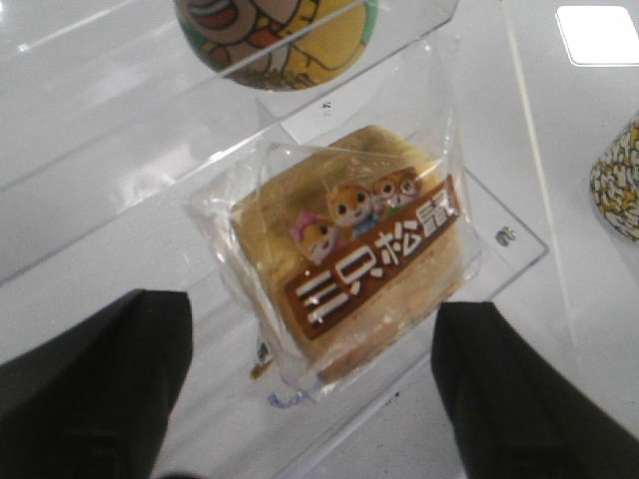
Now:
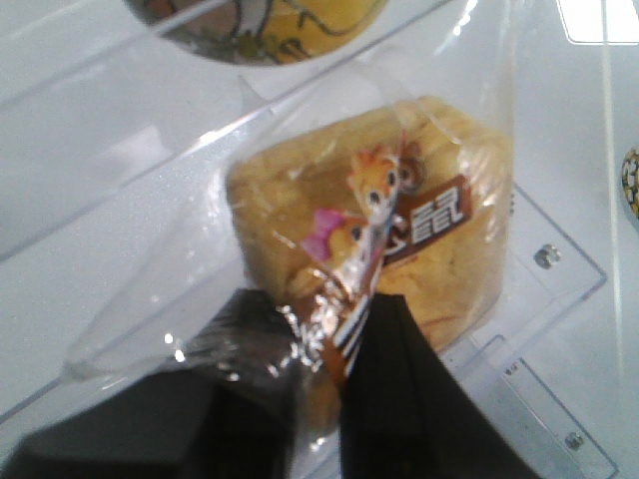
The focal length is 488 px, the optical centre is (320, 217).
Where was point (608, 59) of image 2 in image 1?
[580, 78]
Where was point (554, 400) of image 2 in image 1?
hidden
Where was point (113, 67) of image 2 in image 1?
[149, 93]
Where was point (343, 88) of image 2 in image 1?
[347, 107]
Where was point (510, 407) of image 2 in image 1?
hidden
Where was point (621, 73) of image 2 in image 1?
[592, 90]
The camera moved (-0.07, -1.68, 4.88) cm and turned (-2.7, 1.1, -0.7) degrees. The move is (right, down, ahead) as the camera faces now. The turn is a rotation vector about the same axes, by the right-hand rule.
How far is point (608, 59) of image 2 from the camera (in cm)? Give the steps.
Match in image 1: (580, 78)
Lens distortion: small
Without the rotation = (580, 78) rotated by (2.7, -1.1, 0.7) degrees = (574, 57)
Parallax in x = 574 - 608 = -34 px
Pixels from centre = 574 - 320 = 254 px
Depth = (focal length * move right - pixels from centre * move ahead) / parallax = (488 * (-0.07) - 254 * 4.88) / (-34) = (-34.16 - 1239.52) / (-34) = -1273.68 / (-34) = 37.5 cm
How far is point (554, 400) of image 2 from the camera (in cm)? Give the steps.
Match in image 1: hidden, so can't triangulate
Estimated depth ≈ 26.7 cm
